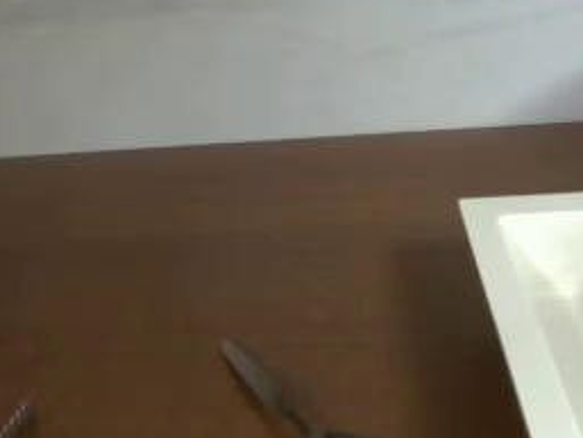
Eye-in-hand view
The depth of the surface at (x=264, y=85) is 0.603m.
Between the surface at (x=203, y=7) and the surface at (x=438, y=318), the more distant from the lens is the surface at (x=203, y=7).
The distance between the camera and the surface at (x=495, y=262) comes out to 0.350m.
